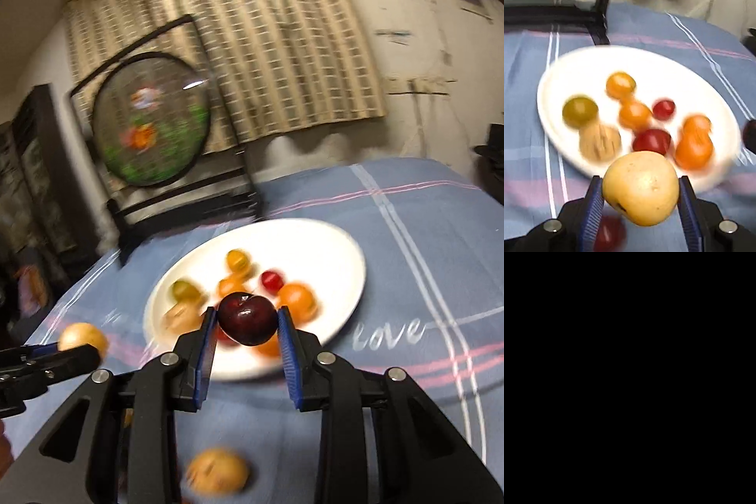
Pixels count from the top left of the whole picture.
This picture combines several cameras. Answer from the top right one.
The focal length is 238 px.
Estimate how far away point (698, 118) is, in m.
0.278
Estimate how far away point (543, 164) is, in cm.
21.9
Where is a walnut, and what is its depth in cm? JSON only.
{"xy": [599, 142], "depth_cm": 21.7}
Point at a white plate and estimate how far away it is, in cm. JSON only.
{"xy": [570, 69], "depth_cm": 30.8}
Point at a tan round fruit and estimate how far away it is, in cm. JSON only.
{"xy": [641, 189], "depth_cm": 10.8}
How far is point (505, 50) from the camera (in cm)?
33.2
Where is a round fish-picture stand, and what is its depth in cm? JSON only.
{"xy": [530, 16], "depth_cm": 37.0}
